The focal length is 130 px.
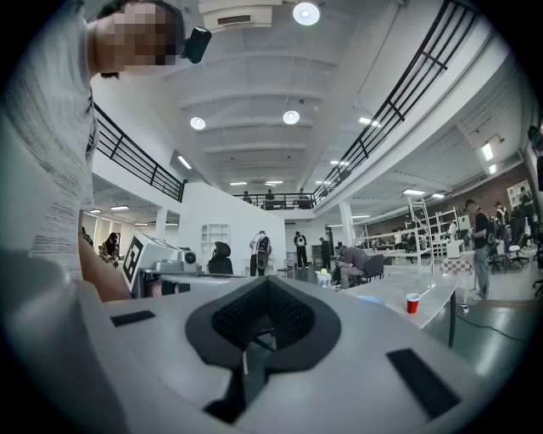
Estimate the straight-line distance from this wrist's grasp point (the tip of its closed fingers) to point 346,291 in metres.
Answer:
1.11

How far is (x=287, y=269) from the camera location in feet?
12.26

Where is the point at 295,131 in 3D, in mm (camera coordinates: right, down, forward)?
(1188, -3832, 5361)

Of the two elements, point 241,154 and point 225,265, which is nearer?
point 225,265

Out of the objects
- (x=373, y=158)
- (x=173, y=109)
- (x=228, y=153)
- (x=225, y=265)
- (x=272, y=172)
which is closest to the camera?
(x=225, y=265)

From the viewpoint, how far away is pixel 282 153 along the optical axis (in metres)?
6.63

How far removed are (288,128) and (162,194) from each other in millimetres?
5700

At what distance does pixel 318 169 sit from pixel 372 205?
4.09 m

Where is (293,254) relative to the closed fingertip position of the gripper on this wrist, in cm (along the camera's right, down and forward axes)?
(119.0, 212.4, 630.6)

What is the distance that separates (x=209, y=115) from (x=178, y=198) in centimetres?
361.7

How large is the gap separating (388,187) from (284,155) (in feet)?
17.25

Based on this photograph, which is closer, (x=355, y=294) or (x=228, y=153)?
(x=355, y=294)

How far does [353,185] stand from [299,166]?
523.7cm

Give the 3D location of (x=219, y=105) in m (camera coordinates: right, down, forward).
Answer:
(-1.952, -4.119, 3.828)

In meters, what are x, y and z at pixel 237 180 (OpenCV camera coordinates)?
(-2.373, -2.354, 8.785)

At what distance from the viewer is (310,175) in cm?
703.8

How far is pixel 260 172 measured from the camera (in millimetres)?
8123

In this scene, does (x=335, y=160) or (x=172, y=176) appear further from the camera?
(x=335, y=160)

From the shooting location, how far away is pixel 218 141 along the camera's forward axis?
549.5cm

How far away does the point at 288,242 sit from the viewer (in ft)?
21.43

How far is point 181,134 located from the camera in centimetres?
414.9

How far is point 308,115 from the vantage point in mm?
4549

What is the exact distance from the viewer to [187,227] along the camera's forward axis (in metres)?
4.16

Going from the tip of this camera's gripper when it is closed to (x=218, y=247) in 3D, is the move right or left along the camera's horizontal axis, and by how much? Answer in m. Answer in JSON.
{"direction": "left", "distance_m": 0.513}

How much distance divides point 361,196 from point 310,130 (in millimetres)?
3770

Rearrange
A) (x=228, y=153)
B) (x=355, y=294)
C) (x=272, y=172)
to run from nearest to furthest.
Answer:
(x=355, y=294), (x=228, y=153), (x=272, y=172)

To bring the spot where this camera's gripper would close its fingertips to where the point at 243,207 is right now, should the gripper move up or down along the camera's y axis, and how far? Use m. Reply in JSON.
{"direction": "up", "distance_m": 0.262}
